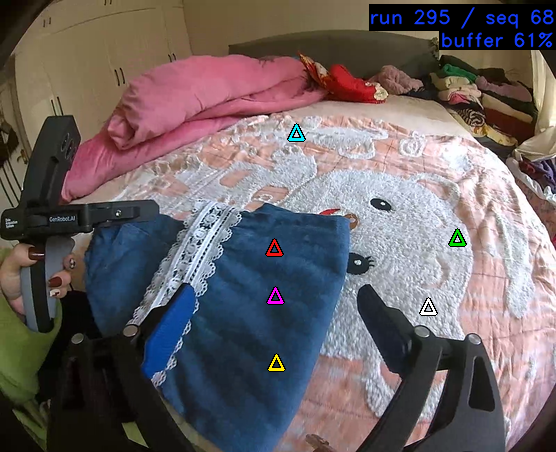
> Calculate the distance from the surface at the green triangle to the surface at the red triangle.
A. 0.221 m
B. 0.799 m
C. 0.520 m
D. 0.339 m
A. 0.221 m
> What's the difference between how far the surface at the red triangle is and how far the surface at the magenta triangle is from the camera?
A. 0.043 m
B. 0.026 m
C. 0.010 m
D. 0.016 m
B. 0.026 m
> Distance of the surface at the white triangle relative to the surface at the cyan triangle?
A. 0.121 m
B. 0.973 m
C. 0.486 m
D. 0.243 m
C. 0.486 m
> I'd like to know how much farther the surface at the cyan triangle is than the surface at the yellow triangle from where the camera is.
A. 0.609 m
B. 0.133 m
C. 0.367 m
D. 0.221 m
C. 0.367 m
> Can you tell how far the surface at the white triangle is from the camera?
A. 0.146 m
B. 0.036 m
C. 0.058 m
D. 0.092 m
A. 0.146 m
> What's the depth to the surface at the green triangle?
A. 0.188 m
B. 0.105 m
A. 0.188 m
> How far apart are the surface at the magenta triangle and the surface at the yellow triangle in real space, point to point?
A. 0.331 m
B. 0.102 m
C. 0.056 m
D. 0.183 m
C. 0.056 m
